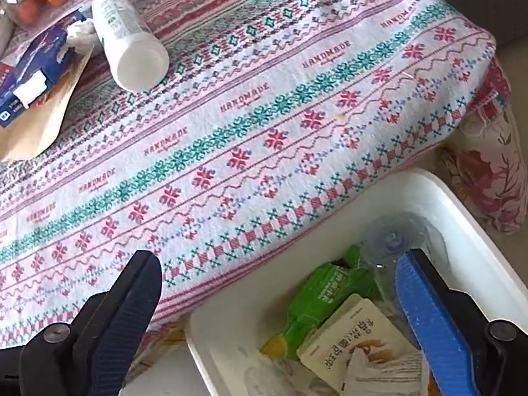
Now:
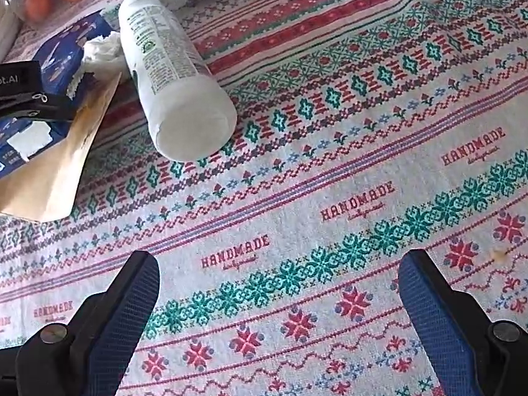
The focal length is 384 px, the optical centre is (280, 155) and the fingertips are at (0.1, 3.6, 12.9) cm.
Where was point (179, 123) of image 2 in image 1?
[129, 63]
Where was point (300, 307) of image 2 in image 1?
[205, 166]
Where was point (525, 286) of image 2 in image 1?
[356, 131]
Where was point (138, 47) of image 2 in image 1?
[105, 22]
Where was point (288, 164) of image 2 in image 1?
[202, 83]
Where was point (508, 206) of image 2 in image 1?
[349, 87]
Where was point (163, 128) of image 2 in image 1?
[119, 66]
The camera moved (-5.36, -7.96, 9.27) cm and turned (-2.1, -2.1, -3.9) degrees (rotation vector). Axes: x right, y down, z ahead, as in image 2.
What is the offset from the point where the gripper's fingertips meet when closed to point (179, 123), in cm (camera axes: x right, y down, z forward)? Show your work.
Match in image 1: (129, 63)
Lens distortion: too large to triangulate
Depth by eye ≈ 20.2 cm
Right of the camera ≈ -5.5 cm
Down from the camera ≈ -1.7 cm
From the fingertips = (right, down, depth) - fingertips = (-5.5, -1.7, 20.2) - (0.1, 3.6, 12.9) = (-5.6, -5.3, 7.3) cm
If I closed now, would that point be between the fingertips? no
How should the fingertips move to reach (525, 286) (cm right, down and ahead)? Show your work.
Match in image 1: (356, 131)
Lens distortion: too large to triangulate
Depth by eye ≈ 14.1 cm
Right of the camera ≈ 11.1 cm
Down from the camera ≈ 6.0 cm
From the fingertips = (right, down, depth) - fingertips = (11.1, 6.0, 14.1) - (0.1, 3.6, 12.9) = (11.0, 2.4, 1.2) cm
If I closed now, would that point be between the fingertips? no
